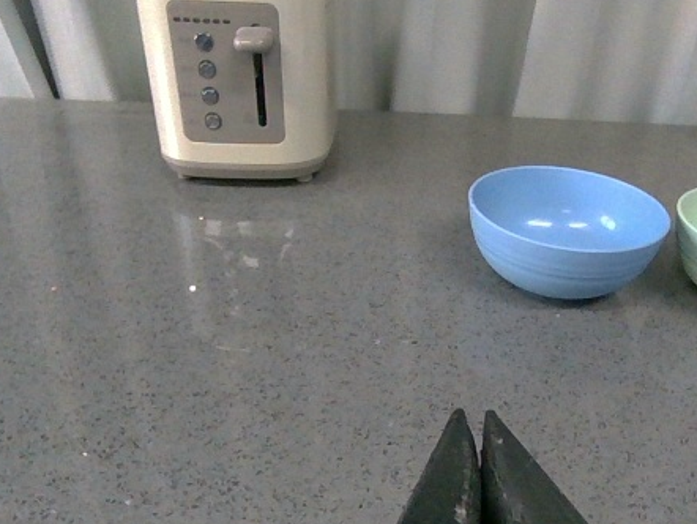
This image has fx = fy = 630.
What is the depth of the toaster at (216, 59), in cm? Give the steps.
Real size ≈ 14.6 cm
Endpoints: (145, 59), (331, 59)
Size in pixels = 331 - 145 = 186 px
Distance from the camera = focal length * real size / size in pixels = 630 * 14.6 / 186 = 49.5 cm
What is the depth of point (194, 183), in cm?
56.8
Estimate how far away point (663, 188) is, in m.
0.614
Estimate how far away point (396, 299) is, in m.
0.417
